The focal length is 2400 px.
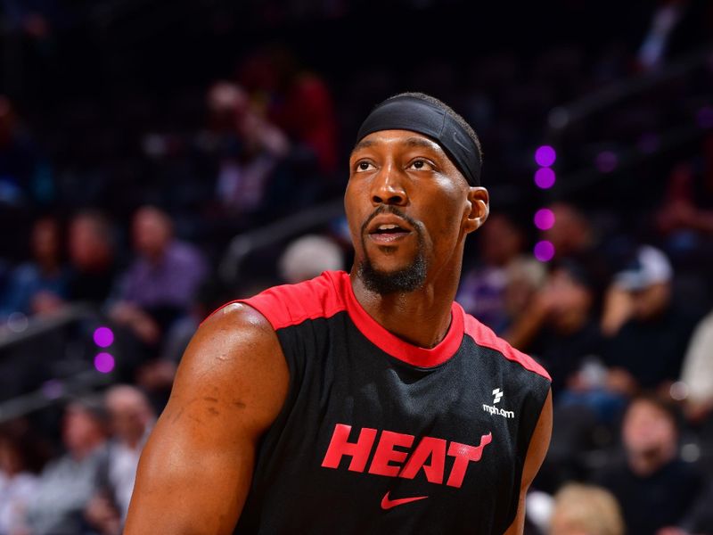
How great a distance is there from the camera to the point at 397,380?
4922mm

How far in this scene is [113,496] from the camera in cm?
1430

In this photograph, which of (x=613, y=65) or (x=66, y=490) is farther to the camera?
(x=613, y=65)

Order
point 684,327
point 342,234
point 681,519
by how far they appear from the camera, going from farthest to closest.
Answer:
point 342,234 → point 684,327 → point 681,519

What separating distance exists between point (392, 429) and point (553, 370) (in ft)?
30.1

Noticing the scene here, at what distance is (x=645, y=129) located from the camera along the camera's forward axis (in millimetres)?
17062

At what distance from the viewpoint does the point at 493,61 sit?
64.5 ft

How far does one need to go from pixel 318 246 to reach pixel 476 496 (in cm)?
704

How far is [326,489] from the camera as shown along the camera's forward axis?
15.3ft

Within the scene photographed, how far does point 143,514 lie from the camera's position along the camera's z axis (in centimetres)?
436

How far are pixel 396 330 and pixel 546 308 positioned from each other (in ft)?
29.6

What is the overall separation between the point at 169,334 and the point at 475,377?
447 inches

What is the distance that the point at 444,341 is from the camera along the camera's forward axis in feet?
17.2

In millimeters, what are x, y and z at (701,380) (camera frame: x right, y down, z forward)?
(1863, 608, 12953)

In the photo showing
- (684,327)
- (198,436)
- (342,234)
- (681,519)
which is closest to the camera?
(198,436)

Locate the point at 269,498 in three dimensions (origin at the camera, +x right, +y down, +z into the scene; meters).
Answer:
(-0.17, 0.45, 4.66)

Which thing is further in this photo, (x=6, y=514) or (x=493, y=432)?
(x=6, y=514)

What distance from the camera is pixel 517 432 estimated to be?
5.33 metres

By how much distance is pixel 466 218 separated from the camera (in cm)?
520

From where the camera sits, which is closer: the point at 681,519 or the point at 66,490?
the point at 681,519

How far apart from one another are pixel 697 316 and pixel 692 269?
1.09 meters

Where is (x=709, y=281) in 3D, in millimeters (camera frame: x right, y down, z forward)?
(2150, 84, 14609)

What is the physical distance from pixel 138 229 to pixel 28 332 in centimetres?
113
